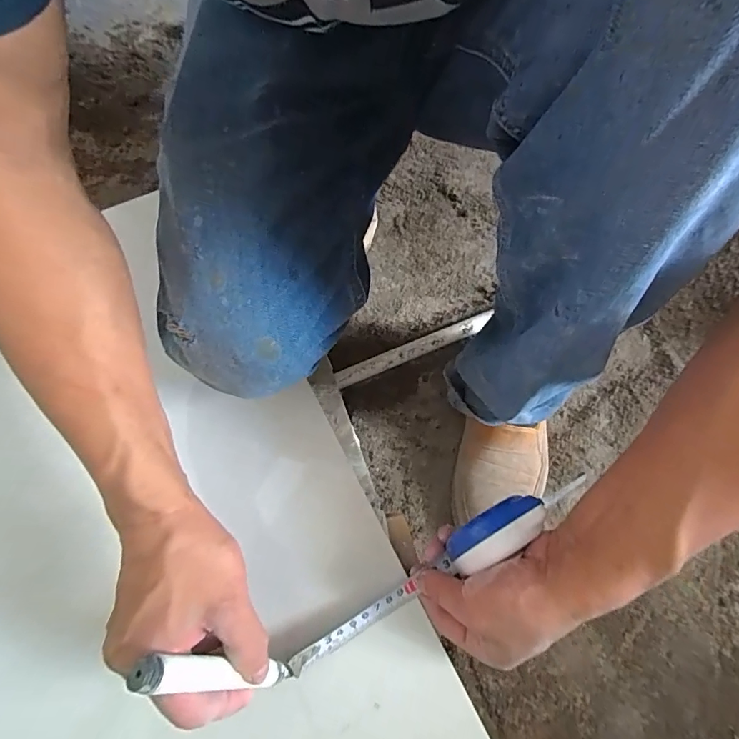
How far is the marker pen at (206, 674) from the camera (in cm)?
23.8
